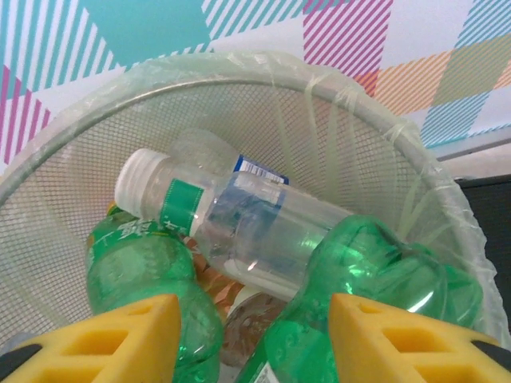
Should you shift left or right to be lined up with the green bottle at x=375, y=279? Looks like right.
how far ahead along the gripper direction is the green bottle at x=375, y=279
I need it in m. Something like 0.020 metres.
